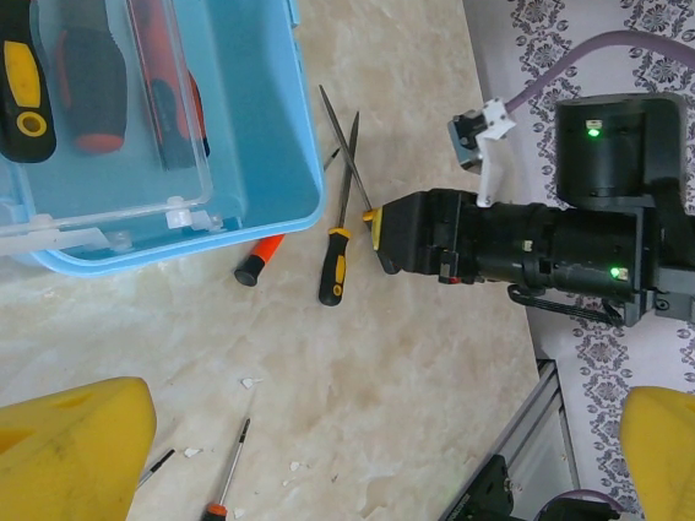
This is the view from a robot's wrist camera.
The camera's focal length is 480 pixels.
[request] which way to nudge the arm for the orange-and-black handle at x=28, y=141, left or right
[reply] I'm going with left.
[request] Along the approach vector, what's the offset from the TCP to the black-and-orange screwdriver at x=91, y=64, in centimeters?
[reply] Still 18.3 cm.
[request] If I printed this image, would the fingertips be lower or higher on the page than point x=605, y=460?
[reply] In the image, the fingertips appear higher than point x=605, y=460.
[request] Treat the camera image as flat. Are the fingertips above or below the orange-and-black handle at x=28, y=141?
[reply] In the camera image, the fingertips are below the orange-and-black handle at x=28, y=141.
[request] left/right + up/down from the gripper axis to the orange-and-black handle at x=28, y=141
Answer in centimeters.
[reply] The sideways and vertical offset from the gripper's axis to the orange-and-black handle at x=28, y=141 is 12.3 cm to the left and 2.8 cm up.
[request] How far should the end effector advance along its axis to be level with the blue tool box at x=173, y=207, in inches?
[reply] 4.1 in or so.
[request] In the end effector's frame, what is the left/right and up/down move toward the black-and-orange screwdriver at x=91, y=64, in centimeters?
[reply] To center the black-and-orange screwdriver at x=91, y=64 on the tool axis, the gripper moves 15.0 cm to the left and 4.2 cm up.
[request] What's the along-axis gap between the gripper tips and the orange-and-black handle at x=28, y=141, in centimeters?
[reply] About 8.9 cm along the axis.
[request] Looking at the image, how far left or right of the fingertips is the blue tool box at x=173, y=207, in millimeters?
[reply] 85 mm to the left or so.
